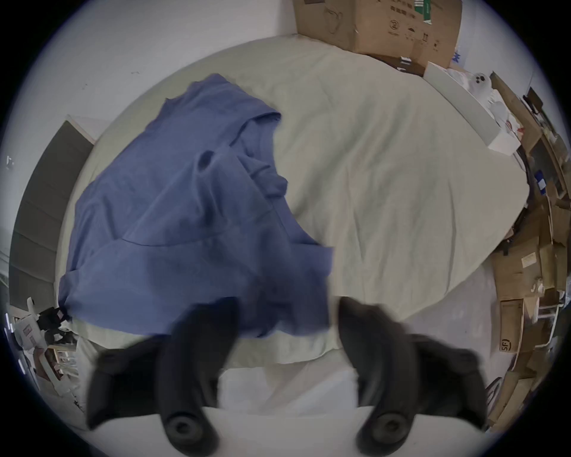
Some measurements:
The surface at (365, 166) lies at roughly fifteen centimetres from the camera.
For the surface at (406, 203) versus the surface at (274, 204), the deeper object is the surface at (274, 204).
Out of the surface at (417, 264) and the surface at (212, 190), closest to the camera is the surface at (417, 264).
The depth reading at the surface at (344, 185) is fifteen centimetres.
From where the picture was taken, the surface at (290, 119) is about nineteen centimetres away.
